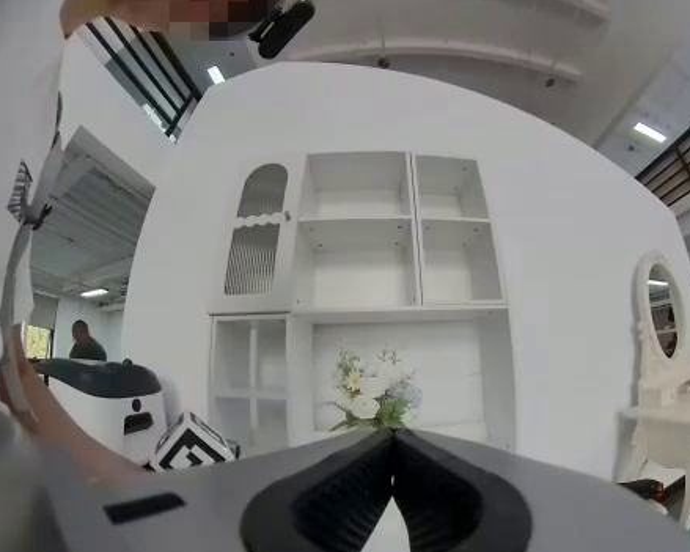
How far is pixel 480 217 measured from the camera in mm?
830

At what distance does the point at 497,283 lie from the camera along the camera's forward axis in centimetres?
69.6

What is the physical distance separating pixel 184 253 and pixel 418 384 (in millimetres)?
1416

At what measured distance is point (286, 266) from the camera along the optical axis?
0.780 meters

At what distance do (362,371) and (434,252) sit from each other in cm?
76.1

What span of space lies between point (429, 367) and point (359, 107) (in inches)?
62.36

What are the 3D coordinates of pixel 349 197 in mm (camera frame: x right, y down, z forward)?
(16, -377, 1148)

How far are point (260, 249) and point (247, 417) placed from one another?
65.1cm

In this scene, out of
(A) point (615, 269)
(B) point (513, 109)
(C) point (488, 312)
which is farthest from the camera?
(B) point (513, 109)

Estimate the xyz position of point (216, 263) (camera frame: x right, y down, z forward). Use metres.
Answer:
(-0.457, -0.053, 0.834)

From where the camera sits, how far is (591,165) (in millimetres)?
1030

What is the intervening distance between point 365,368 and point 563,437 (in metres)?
1.057

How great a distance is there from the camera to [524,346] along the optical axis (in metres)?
0.771

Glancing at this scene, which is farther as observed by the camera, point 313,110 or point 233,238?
point 313,110

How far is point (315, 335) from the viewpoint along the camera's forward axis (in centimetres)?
97.0

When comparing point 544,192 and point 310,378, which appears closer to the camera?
point 310,378

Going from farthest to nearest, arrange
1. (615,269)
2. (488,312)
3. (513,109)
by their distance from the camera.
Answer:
1. (513,109)
2. (615,269)
3. (488,312)

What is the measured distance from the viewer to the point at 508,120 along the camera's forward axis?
1.234m

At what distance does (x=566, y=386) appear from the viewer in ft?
2.208

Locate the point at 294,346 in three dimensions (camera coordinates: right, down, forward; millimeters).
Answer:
(-163, 218, 735)

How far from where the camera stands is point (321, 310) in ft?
2.420

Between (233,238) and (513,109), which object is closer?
(233,238)

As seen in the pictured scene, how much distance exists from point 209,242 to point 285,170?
64.7cm
